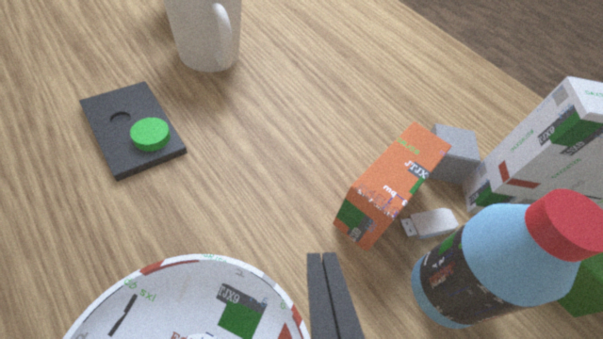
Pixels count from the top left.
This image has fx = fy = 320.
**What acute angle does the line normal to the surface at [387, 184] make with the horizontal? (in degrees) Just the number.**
90

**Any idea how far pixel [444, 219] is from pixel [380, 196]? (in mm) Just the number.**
87

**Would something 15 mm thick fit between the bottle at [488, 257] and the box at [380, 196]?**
yes

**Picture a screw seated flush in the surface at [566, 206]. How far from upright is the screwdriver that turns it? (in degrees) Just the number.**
0

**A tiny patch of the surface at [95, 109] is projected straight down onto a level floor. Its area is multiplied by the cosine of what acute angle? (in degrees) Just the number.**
0

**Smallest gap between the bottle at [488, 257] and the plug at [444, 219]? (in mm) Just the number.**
13

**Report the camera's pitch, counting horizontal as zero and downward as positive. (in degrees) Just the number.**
55

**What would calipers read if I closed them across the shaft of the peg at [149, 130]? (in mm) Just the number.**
29

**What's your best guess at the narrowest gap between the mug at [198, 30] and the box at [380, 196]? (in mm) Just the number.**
162

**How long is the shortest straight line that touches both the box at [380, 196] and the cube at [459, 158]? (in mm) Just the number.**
10

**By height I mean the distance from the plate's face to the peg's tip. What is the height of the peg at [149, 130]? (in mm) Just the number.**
9

